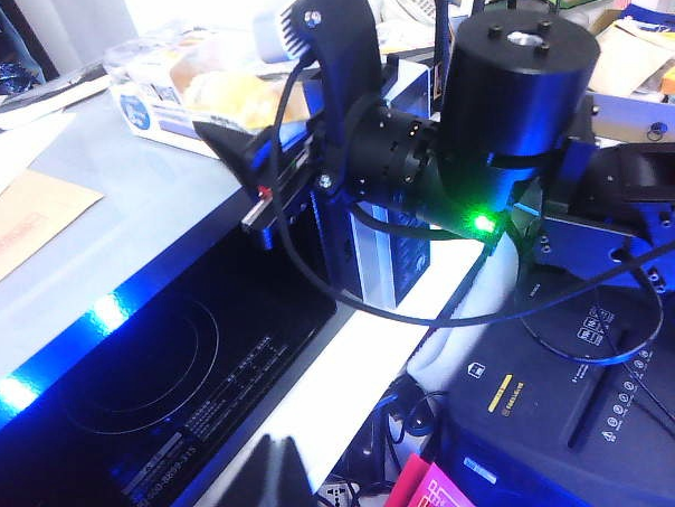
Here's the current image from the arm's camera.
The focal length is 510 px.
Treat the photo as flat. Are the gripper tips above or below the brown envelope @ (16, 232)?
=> In the photo, the gripper tips are below the brown envelope @ (16, 232).
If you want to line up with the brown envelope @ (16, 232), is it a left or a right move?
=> For the brown envelope @ (16, 232), it's left.
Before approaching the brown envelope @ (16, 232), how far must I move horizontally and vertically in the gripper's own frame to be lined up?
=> Move the gripper 7.5 in to the left and 2.9 in down.
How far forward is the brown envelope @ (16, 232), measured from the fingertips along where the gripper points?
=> Roughly 8.6 in ahead of the tips.
